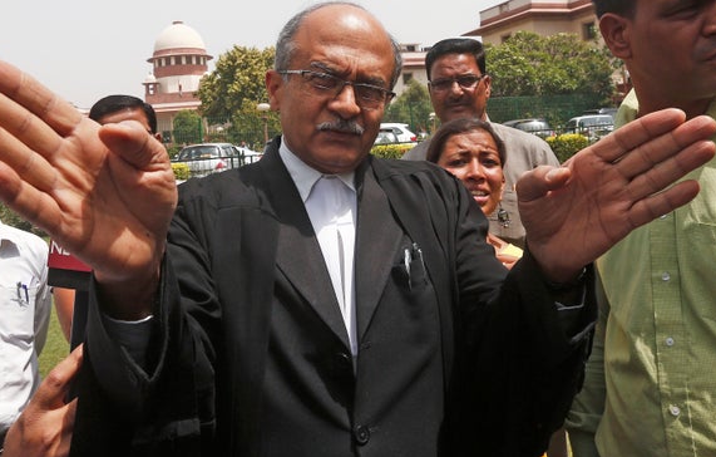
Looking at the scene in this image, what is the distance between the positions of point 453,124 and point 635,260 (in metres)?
1.58

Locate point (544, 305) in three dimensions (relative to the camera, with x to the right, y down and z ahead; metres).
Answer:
(0.41, 0.17, 1.68)

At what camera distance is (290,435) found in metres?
1.82

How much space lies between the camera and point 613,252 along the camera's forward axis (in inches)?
83.7

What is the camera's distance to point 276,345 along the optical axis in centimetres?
185

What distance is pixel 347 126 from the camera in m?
2.13

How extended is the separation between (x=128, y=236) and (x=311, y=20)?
98 centimetres

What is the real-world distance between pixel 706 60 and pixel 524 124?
25428 millimetres

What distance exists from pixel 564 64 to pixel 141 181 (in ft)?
121

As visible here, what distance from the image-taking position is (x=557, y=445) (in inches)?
128

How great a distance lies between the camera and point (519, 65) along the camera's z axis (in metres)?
35.5

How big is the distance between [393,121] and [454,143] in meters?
31.6

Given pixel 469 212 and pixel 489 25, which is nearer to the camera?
pixel 469 212

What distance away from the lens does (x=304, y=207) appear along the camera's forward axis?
80.8 inches

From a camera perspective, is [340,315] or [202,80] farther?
[202,80]

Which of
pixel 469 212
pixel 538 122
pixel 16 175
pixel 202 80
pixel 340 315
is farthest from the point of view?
pixel 202 80

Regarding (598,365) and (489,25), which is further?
(489,25)

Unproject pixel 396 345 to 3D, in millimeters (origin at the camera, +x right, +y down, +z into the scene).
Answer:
(97, 295, 1918)

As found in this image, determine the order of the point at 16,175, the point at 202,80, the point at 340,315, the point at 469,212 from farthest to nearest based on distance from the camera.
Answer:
the point at 202,80, the point at 469,212, the point at 340,315, the point at 16,175

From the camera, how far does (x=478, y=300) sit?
2.02 meters

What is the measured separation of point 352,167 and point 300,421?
74 cm

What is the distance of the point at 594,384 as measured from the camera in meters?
2.32

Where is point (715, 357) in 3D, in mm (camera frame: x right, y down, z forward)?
(859, 309, 1871)
